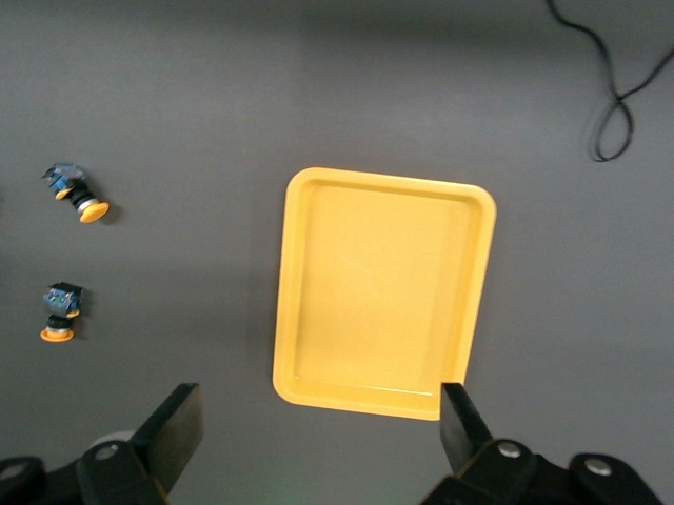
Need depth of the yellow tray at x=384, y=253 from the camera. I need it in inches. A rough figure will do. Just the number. 22
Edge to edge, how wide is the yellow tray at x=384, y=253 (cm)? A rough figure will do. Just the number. 26
